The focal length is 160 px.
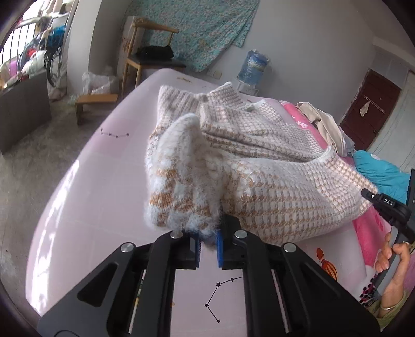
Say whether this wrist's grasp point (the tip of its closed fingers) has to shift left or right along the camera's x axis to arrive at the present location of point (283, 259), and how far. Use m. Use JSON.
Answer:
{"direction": "right", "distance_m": 0.037}

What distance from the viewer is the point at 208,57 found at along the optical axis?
55.25 inches

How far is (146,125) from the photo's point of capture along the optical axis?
25.4 cm

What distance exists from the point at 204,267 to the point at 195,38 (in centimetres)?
180.6

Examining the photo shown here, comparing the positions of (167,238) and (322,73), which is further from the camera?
(322,73)

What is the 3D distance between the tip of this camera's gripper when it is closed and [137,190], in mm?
91

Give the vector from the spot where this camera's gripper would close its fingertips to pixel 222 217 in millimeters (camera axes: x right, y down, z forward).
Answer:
(9, -2, -34)

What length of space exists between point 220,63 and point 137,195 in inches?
69.76

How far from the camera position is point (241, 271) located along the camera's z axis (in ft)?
0.478

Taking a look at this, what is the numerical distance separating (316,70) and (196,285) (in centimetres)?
247.6

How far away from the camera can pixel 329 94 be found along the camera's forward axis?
1742mm

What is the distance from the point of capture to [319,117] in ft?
1.948

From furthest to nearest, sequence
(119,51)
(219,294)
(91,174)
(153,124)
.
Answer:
(119,51), (153,124), (91,174), (219,294)

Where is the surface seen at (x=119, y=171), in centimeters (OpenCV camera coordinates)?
(-11.1, 0.7, 17.8)

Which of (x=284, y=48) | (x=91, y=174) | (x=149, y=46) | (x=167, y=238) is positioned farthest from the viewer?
(x=284, y=48)

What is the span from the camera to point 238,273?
144 millimetres

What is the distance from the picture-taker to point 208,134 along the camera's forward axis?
0.259 meters

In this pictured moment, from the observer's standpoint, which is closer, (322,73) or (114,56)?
(114,56)

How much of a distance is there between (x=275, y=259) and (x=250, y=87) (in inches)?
68.08

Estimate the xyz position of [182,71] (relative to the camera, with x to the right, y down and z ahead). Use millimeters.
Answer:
(-202, -714, 1048)

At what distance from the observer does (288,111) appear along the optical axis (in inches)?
25.69

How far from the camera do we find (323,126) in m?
0.566

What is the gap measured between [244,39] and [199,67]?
2.007ft

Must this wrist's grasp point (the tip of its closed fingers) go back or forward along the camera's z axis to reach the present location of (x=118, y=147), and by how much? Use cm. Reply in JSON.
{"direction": "forward", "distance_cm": 6.9}

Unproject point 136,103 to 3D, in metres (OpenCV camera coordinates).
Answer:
(-0.153, -0.132, 0.295)

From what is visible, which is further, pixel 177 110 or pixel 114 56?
pixel 114 56

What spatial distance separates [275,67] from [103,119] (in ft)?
6.117
